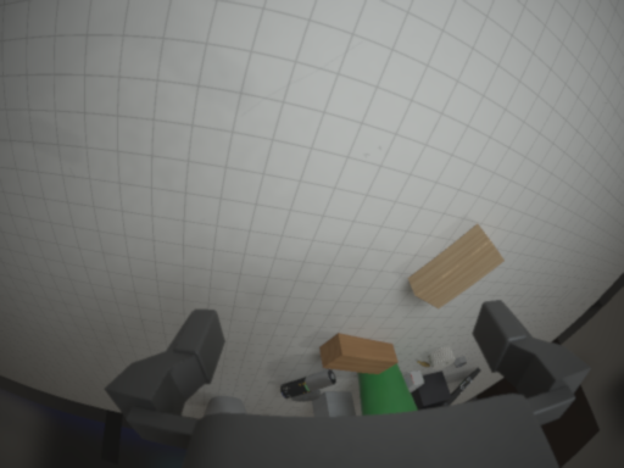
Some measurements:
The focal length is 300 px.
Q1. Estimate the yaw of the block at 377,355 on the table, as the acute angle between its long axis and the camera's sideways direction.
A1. 34 deg

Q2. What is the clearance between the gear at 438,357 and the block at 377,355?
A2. 0.086 meters

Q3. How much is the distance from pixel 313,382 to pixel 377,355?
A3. 0.093 meters

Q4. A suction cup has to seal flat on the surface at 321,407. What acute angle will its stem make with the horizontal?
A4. 0 deg

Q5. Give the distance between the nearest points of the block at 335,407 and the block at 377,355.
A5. 0.120 meters

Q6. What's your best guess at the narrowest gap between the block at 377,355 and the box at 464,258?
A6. 0.086 meters

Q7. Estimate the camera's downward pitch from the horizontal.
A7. 48 deg

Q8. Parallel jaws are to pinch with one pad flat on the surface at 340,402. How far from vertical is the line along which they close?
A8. 90 deg

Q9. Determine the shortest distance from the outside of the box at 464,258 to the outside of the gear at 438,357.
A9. 0.150 meters

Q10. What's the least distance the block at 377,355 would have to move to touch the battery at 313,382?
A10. 0.041 meters

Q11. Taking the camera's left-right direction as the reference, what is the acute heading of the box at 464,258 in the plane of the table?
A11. 49 deg

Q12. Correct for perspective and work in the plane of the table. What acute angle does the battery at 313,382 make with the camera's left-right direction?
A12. 32 deg

